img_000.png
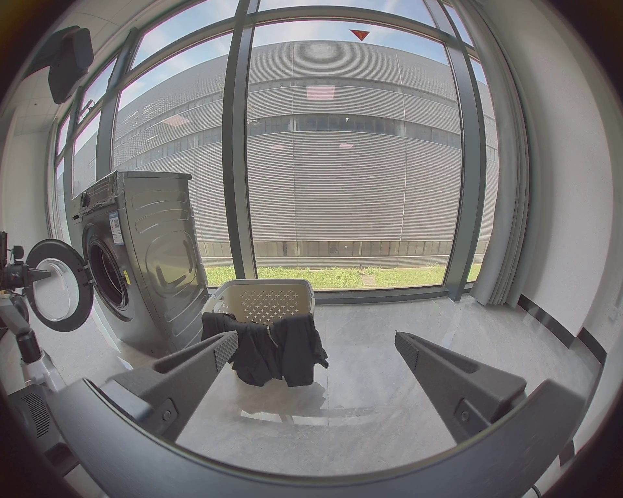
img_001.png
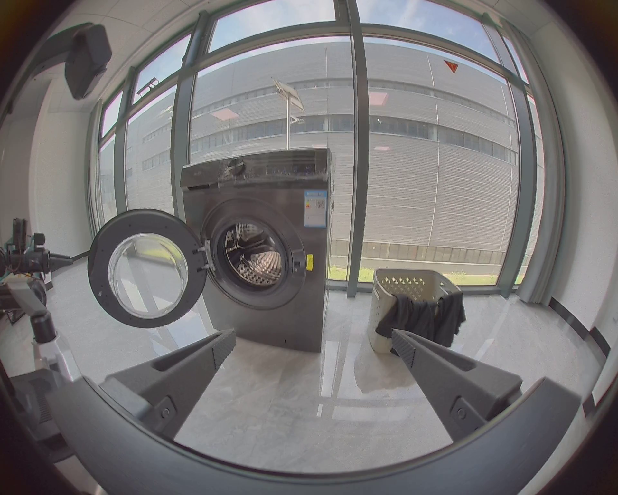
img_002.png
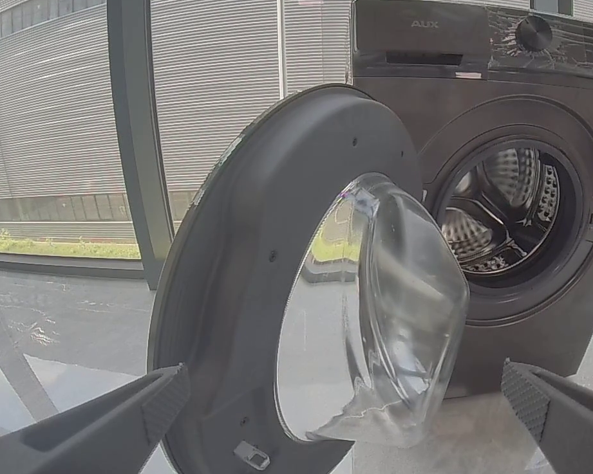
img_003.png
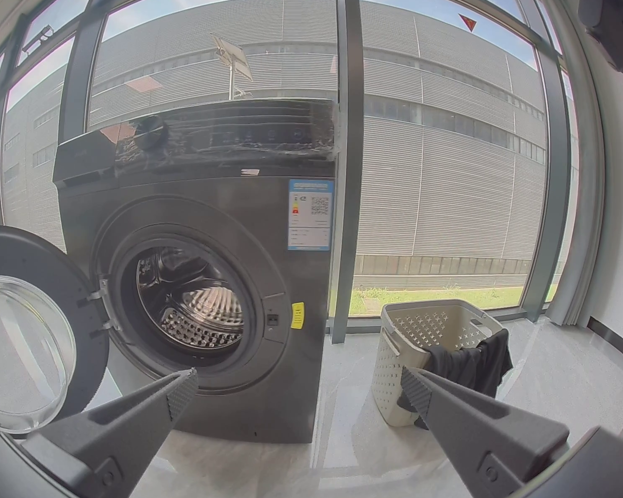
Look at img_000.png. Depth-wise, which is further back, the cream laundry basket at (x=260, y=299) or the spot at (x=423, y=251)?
spot at (x=423, y=251)
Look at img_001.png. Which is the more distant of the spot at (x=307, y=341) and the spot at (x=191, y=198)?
spot at (x=307, y=341)
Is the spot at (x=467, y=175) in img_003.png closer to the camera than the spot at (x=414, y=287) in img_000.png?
yes
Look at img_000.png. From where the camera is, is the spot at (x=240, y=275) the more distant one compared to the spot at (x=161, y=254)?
yes
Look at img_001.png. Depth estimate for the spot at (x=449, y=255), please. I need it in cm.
103.5
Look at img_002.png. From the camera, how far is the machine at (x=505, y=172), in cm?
72.5
